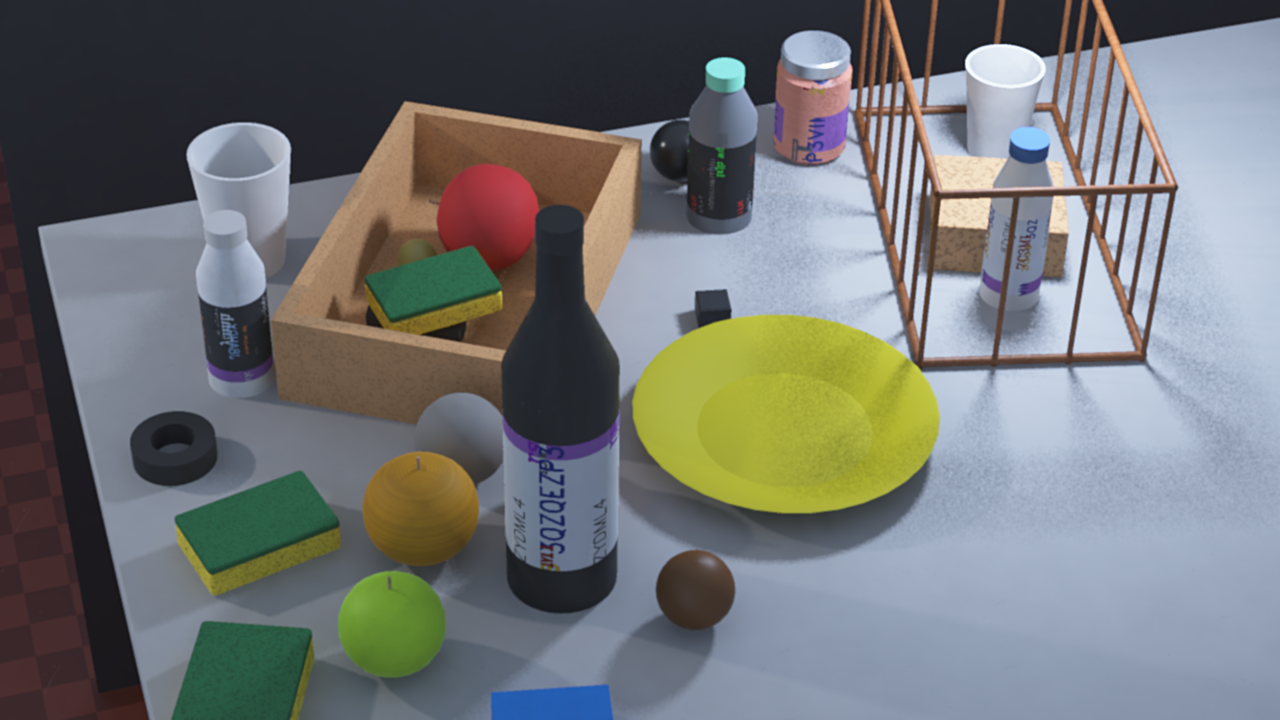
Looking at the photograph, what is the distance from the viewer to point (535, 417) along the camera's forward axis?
1565 millimetres

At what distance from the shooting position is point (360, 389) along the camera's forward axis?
71.37 inches

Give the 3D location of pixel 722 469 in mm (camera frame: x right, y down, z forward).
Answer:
(59, 79, 1780)

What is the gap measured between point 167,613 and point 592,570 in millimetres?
288

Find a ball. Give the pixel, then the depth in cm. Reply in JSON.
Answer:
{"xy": [463, 433], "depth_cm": 172.4}

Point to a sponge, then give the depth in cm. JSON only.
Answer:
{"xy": [257, 532], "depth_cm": 168.9}

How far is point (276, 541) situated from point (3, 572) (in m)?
1.403

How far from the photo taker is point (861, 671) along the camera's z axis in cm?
163.3

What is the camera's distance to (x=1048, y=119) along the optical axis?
7.049 ft

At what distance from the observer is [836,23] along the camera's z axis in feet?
8.446

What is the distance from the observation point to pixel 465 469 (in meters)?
1.731

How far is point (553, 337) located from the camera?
5.058 feet

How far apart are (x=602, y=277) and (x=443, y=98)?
610 mm

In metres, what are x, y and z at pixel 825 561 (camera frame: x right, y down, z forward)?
(0.129, 0.140, 1.714)

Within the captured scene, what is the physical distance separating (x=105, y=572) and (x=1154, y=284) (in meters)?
1.341

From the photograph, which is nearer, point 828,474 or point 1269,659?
point 1269,659

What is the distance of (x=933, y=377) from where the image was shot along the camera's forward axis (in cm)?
187.2

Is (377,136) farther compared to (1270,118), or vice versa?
(377,136)
